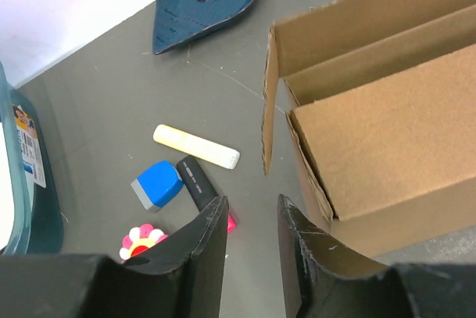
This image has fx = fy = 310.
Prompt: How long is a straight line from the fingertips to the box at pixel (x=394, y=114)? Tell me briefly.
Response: I estimate 83 millimeters.

